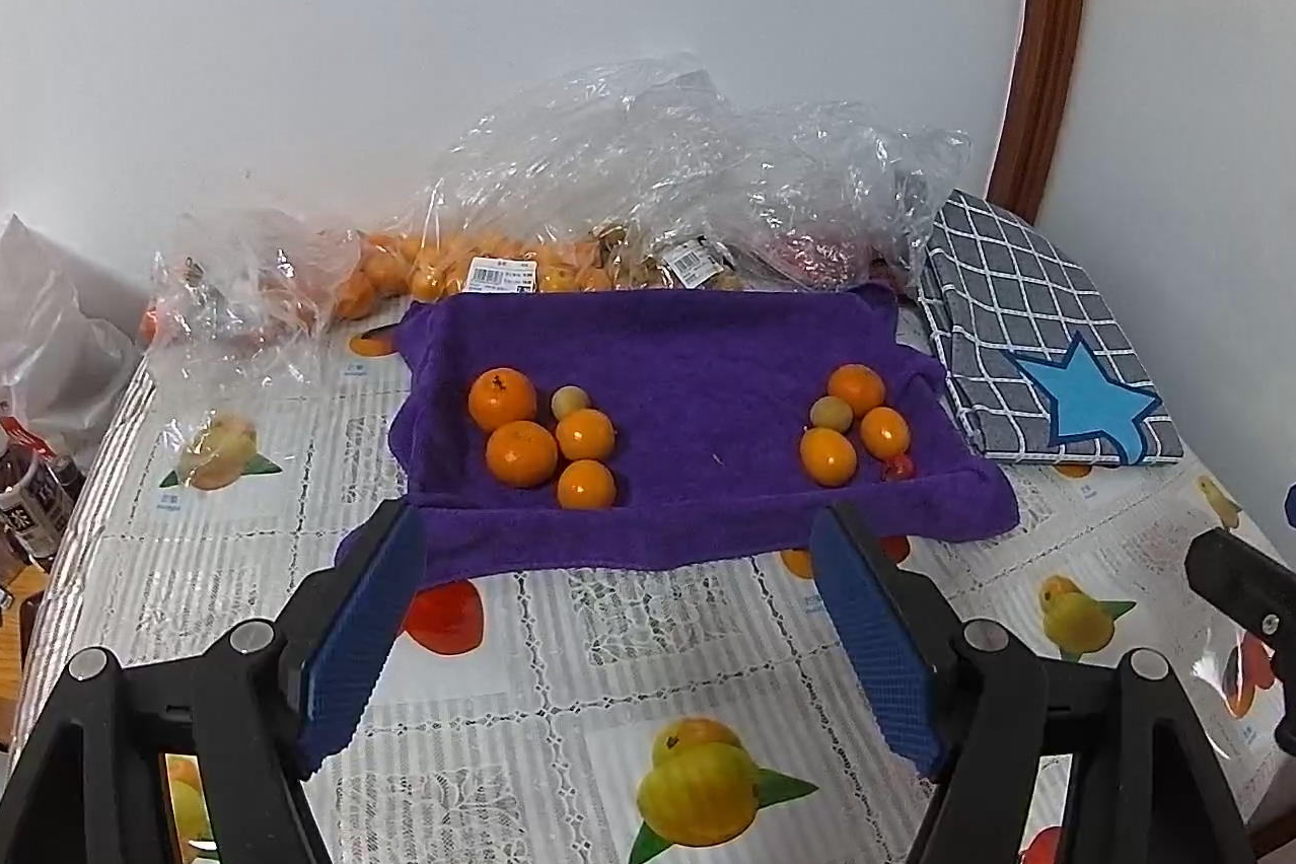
1. Along a one-metre shelf, which could you line up more of, end to end: the orange located at (518, 454) or the purple towel located at (705, 380)?
A. the orange
B. the purple towel
A.
2. If both were moved onto an empty tray, which would take up more of its surface, the orange located at (518, 454) or the purple towel located at (705, 380)?
A. the purple towel
B. the orange
A.
